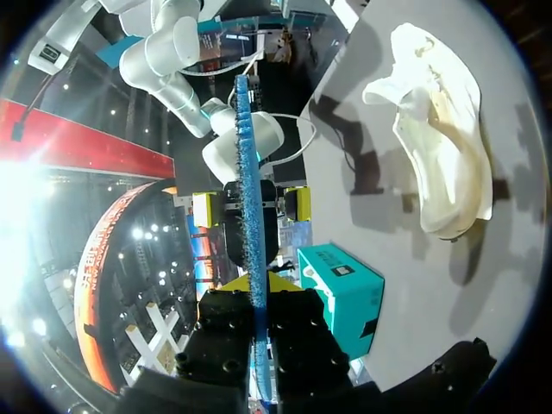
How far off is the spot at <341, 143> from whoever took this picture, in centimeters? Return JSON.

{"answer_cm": 50.8}

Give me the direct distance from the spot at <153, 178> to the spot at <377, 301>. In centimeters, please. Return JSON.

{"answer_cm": 560.9}

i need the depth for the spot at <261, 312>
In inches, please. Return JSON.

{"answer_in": 3.0}

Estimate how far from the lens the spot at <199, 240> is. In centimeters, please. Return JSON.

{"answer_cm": 604.1}

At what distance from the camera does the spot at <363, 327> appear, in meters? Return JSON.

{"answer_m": 0.354}

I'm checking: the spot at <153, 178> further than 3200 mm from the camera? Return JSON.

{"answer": true}

